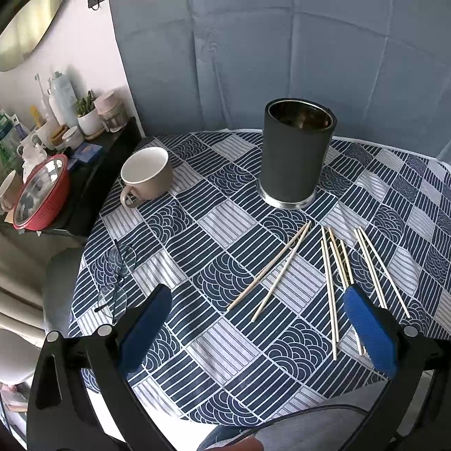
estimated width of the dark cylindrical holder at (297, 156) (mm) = 100
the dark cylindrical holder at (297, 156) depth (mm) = 297
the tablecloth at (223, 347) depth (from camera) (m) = 0.259
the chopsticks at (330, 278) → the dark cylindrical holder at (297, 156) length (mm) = 192
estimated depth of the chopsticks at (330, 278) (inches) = 12.4
